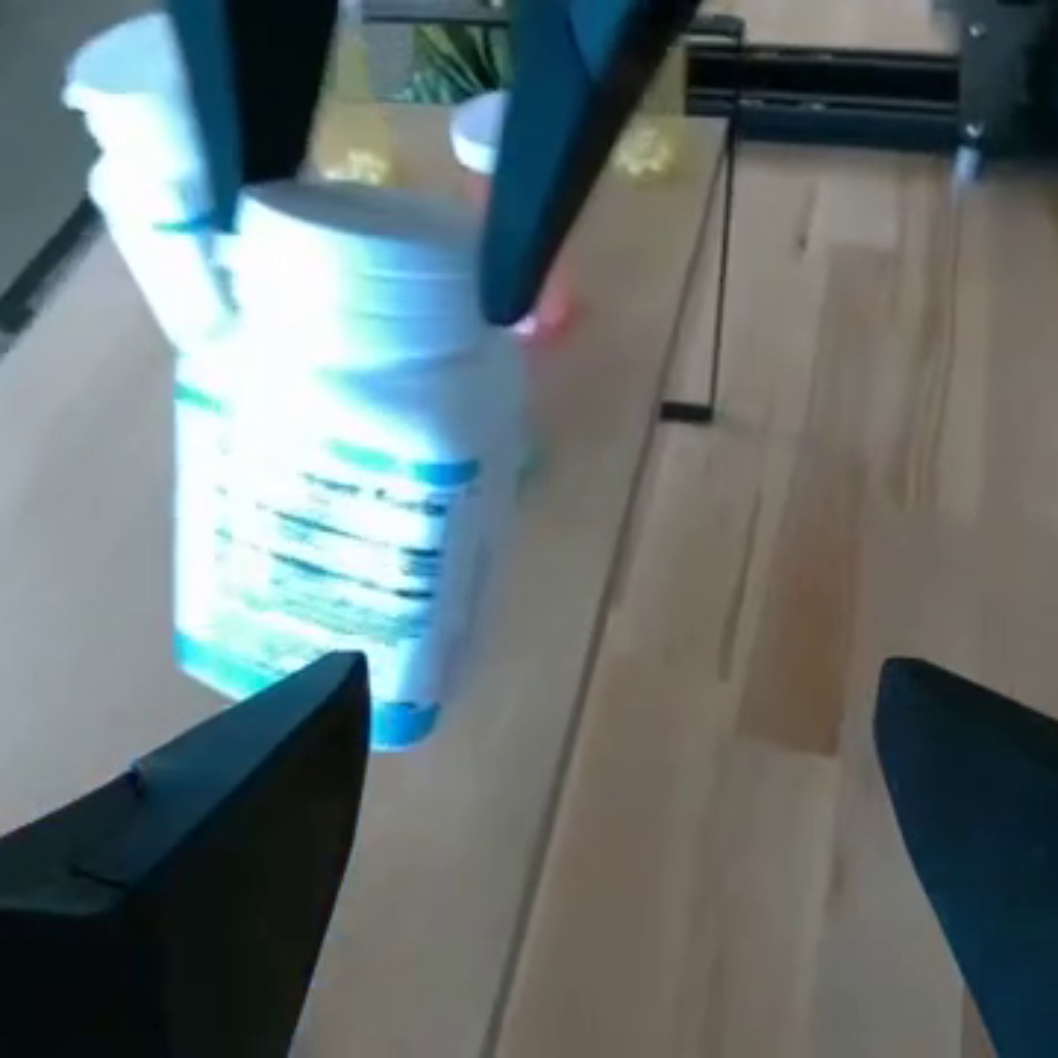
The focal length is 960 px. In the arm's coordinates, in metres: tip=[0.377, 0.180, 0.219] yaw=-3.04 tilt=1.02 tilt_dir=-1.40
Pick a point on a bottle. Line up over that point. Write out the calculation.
Bottle: at (351, 395)
Spot straight below the gripper: below the image
Gap right in the image ≈ -0.035 m
Gap up in the image ≈ 0.039 m
Image right, in the arm's axes = (cos(yaw), sin(yaw)) = (cos(-3.04), sin(-3.04)) = (-0.995, -0.101)
Image up, in the arm's axes = (-sin(yaw), cos(yaw)) = (0.101, -0.995)
Move = gap right × image right + gap up × image up = -0.035 × (-0.995, -0.101) + 0.039 × (0.101, -0.995) = (0.039, -0.035) m
New position = tip + move = (0.377, 0.180) + (0.039, -0.035) = (0.416, 0.145) m
Length of the move = √(0.039² + (-0.035)²) = 0.052 m
Lined up already (within 0.02 m)? 0.052 ≥ 0.02, so no
